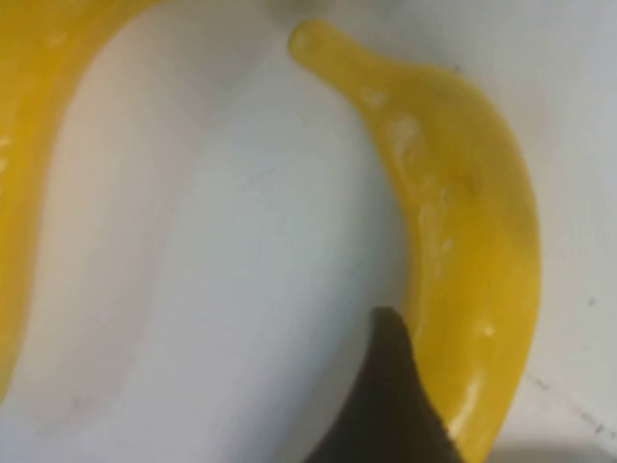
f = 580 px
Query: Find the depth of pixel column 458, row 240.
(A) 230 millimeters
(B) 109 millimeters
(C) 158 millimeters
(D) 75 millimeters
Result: (C)
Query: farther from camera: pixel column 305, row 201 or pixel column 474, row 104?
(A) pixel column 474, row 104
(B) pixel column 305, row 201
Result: (B)
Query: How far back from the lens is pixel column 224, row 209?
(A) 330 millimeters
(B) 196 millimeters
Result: (B)
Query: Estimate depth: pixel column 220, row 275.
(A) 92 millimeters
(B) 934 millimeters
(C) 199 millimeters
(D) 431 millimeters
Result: (C)
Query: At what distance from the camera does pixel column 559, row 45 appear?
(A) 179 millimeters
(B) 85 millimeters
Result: (A)
